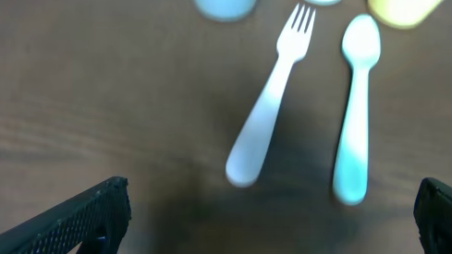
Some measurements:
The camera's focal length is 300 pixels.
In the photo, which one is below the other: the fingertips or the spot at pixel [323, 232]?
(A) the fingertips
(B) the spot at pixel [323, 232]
(B)
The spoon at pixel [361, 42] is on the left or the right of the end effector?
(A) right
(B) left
(A)
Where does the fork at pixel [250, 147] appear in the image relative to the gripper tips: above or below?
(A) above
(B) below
(A)
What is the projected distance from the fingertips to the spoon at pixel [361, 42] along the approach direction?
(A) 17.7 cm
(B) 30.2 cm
(A)
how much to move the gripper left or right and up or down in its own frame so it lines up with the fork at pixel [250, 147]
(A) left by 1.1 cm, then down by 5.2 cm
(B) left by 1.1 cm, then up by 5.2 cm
(A)
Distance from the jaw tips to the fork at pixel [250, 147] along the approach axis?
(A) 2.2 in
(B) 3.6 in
(B)
